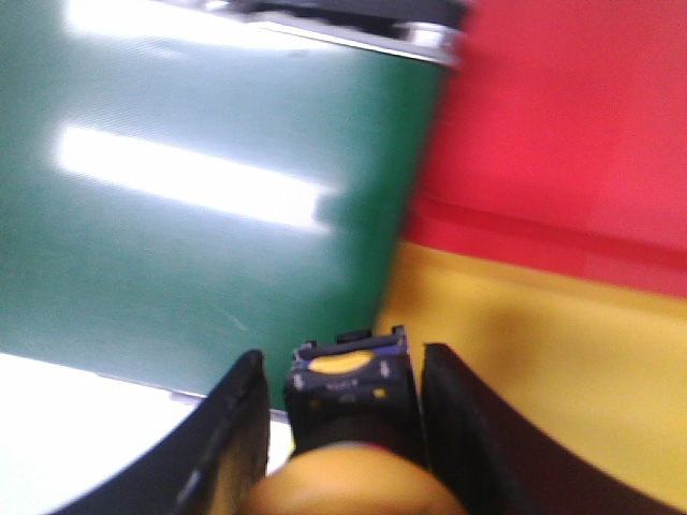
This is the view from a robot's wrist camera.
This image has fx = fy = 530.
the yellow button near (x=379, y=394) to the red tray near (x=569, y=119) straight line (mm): 215
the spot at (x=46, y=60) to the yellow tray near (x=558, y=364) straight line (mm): 274
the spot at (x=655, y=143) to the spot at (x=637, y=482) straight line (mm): 177
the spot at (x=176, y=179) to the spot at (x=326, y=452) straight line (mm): 151
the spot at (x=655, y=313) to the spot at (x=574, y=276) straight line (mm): 64
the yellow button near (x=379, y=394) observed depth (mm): 109
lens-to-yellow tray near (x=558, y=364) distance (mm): 278
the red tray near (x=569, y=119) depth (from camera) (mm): 269
